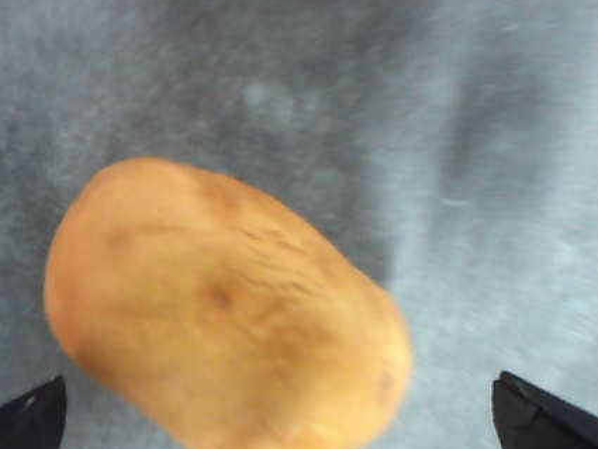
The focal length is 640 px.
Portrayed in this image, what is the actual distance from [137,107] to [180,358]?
0.077m

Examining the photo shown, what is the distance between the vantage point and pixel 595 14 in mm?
221

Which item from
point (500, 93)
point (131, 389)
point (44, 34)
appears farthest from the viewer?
point (500, 93)

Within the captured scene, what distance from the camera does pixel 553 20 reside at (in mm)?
216

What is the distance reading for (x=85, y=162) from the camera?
0.561ft

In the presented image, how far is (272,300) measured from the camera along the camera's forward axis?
0.439 ft

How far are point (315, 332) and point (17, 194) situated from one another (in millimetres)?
88

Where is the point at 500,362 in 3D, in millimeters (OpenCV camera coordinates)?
(69, 47, 218)

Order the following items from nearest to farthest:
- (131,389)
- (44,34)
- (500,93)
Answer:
(131,389) < (44,34) < (500,93)

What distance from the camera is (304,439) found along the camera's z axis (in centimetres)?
14.3

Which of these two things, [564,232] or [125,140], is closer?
[125,140]

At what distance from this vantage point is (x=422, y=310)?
0.680 ft

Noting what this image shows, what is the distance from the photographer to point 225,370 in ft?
0.431

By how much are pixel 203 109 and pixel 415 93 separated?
0.219 feet

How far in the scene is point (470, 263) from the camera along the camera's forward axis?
0.212 meters

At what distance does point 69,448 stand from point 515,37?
185mm

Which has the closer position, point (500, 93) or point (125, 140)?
point (125, 140)

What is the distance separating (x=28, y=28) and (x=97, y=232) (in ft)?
0.217

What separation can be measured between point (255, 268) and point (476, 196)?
0.104 meters

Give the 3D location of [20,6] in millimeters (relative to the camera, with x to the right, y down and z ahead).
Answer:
(-70, -55, 164)

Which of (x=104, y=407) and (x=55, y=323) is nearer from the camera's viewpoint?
(x=55, y=323)

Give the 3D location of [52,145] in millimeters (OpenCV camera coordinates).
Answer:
(-65, -21, 168)

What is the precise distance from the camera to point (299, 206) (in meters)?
0.191
